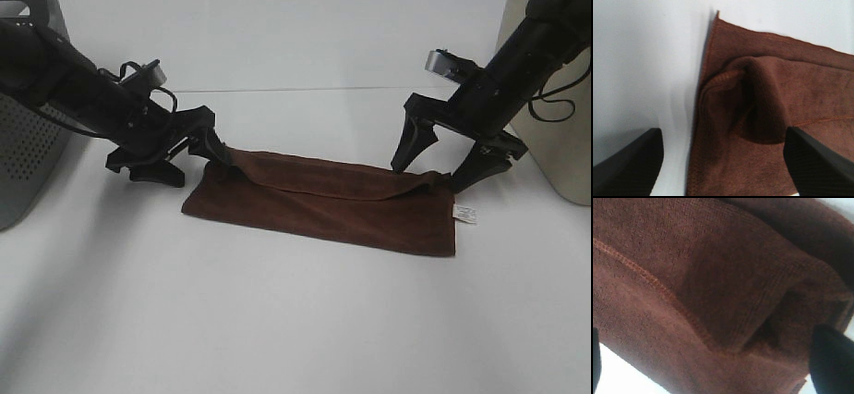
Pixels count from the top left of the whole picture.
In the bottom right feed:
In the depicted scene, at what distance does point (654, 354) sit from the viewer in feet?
0.658

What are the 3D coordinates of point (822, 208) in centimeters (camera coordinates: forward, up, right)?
(12.2, 3.4, 3.8)

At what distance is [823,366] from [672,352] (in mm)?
102

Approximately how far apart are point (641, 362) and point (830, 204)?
150 mm

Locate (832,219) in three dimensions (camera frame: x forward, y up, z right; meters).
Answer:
(0.121, 0.029, 0.042)

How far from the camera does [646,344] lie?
199 mm

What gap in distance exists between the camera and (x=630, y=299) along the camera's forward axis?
0.185 meters

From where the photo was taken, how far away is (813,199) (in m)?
0.122

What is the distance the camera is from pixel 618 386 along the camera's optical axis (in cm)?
24.3

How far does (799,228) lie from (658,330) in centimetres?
10.4

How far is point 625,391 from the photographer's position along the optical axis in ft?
0.794

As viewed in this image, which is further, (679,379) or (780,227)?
(679,379)

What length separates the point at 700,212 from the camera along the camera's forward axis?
5.12 inches

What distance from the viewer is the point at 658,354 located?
0.654 feet

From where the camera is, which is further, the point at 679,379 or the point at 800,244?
the point at 679,379

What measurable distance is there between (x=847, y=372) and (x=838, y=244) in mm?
50

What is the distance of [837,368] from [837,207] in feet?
0.208

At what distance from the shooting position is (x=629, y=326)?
0.197 m

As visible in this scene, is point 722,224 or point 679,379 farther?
point 679,379

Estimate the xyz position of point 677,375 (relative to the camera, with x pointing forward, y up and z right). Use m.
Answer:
(0.202, -0.050, -0.029)

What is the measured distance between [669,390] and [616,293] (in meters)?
0.075
